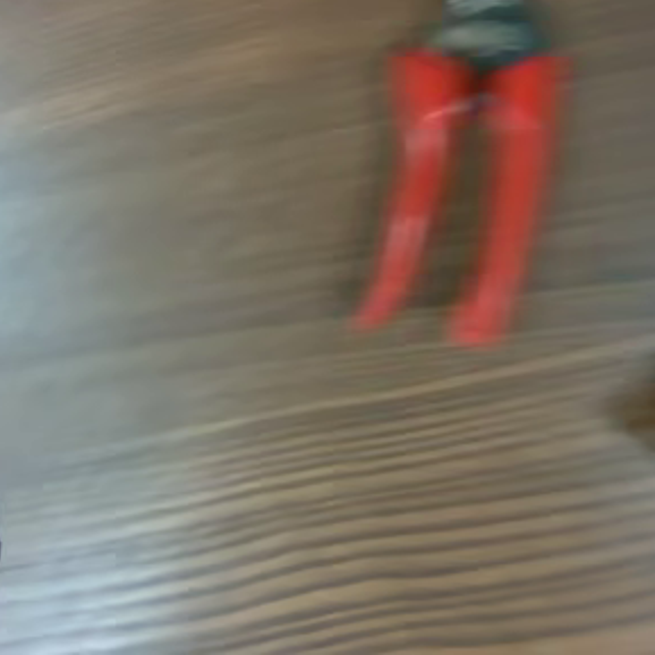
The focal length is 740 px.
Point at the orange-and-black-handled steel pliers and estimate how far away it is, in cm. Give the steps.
Position in the image: (481, 73)
Edges: (392, 80), (556, 103)
Span in pixels = sqrt((556 - 392)**2 + (103 - 80)**2) = 166 px
True span ~ 5.3 cm
Depth = focal length * true span / span in pixels = 740 * 5.3 / 166 = 23.6 cm
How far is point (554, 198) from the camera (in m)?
0.253
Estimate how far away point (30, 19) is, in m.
0.258
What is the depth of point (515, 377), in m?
0.262
